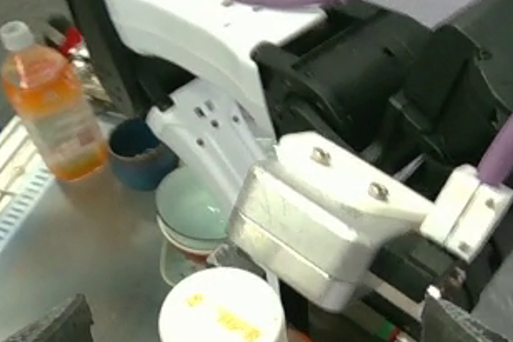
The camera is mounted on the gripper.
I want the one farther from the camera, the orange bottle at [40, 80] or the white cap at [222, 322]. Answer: The orange bottle
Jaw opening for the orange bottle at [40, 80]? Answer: 80 millimetres
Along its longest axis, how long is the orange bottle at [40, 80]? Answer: 196 millimetres
